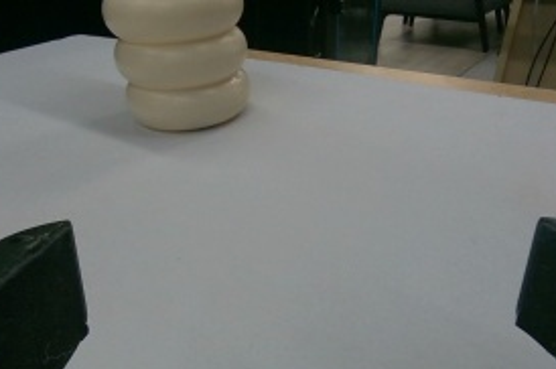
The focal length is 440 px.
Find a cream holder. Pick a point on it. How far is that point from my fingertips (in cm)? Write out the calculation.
Where the fingertips would meet: at (303, 276), depth ~ 11.2 cm
Cream holder: at (181, 45), depth ~ 31.1 cm
Ahead = object depth - fingertip depth = 31.1 - 11.2 = 19.9 cm
Right of the fingertips ~ -7.0 cm
Down from the fingertips ~ -14.9 cm
Distance = sqrt(ahead**2 + right**2 + down**2) = sqrt(19.9**2 + (-7.0)**2 + (-14.9)**2) = 25.8 cm
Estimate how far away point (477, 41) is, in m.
3.24
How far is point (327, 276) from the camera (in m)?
0.20
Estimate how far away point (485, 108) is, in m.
0.35
